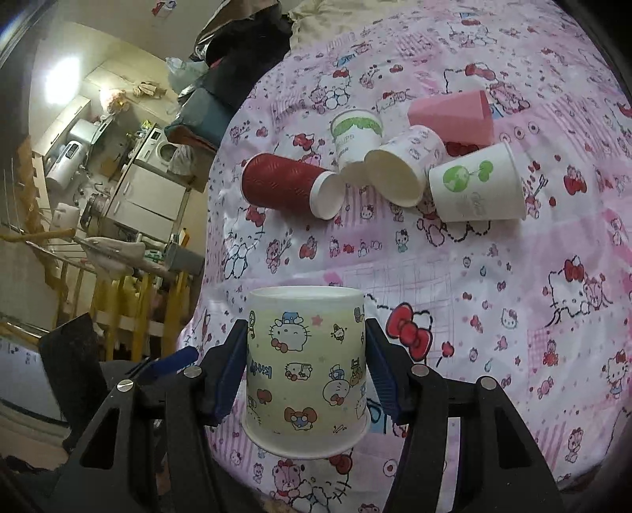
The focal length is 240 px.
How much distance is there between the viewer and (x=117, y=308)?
1.340 metres

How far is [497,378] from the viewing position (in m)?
0.130

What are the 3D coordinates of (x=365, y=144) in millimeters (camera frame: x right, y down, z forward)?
(66, -131, 243)

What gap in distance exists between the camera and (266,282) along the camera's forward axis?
1.113 feet

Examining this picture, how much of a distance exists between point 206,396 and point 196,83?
0.937m

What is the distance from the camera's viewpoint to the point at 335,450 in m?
0.083

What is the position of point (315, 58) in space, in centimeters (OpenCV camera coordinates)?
(2.8, -59.7, 52.7)

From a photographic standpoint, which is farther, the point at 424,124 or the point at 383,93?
the point at 383,93

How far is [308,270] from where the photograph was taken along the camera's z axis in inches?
11.86

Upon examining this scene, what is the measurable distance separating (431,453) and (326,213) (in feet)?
0.878

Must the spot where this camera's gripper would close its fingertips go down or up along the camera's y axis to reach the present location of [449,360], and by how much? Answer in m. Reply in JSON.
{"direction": "down", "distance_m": 0.043}

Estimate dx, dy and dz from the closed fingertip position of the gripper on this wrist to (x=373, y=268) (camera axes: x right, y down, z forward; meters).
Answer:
(0.070, -0.030, 0.120)

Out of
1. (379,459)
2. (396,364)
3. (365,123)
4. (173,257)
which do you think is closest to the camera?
(396,364)

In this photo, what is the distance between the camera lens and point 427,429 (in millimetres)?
47

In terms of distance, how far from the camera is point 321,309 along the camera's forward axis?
9.3 cm

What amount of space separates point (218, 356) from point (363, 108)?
16.29 inches

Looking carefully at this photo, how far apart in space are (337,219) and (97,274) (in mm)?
1587

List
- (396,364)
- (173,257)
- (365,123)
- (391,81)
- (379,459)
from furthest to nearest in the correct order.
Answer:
(173,257) > (391,81) > (365,123) > (379,459) > (396,364)

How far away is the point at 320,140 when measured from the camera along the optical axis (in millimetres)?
374

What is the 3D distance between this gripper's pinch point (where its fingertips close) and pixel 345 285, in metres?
0.142

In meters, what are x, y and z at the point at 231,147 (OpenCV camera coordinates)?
(-0.174, -0.268, 0.503)

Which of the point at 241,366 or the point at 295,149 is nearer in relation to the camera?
the point at 241,366

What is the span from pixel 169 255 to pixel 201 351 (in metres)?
1.429

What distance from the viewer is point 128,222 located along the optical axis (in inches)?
77.00

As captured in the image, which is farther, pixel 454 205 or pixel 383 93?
pixel 383 93

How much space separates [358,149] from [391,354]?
227 millimetres

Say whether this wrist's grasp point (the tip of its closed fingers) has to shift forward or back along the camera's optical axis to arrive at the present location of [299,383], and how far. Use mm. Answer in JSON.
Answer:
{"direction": "back", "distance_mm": 42}
